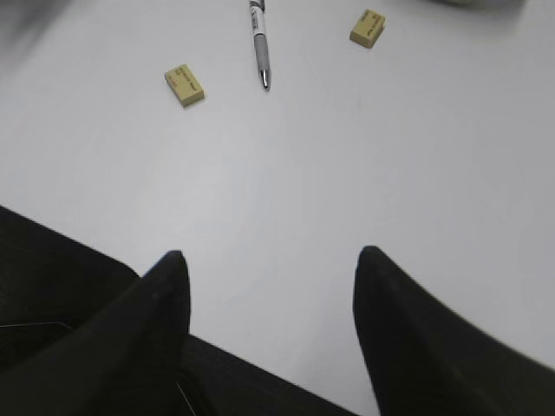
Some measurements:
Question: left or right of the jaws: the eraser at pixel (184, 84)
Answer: left

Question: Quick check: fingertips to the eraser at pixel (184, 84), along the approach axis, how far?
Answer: 26.9 cm

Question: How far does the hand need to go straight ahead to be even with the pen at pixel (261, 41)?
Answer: 30.6 cm

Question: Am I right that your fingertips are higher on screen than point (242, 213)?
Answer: no

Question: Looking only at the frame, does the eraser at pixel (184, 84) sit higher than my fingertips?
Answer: yes

